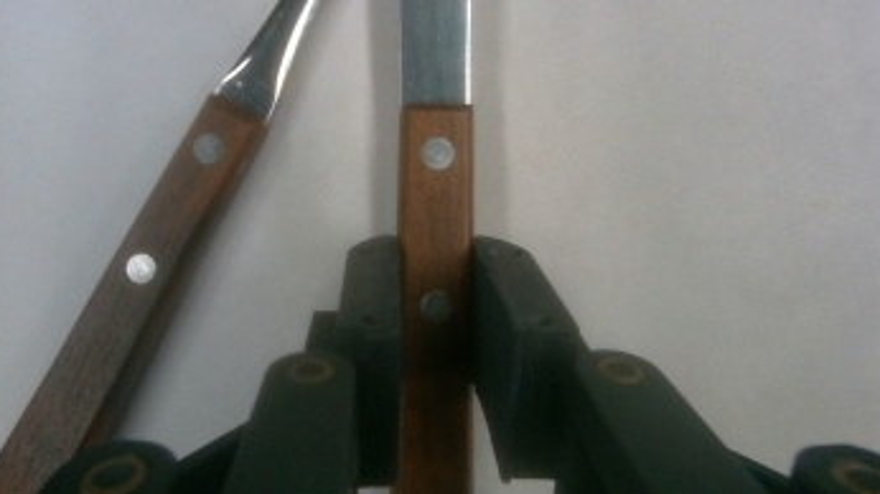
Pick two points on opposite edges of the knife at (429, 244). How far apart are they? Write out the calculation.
Physical size ≈ 1.2 cm
Edges: (397, 244), (471, 244)
Size in pixels = 471 - 397 = 74 px
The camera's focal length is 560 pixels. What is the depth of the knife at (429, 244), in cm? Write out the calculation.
Depth = focal length × physical size / size in pixels = 560 × 1.2 / 74 = 9.1 cm
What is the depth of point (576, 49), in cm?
12.2
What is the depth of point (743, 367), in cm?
12.0
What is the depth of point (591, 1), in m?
0.123
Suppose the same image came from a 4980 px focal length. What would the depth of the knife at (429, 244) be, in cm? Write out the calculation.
Depth = focal length × physical size / size in pixels = 4980 × 1.2 / 74 = 80.8 cm
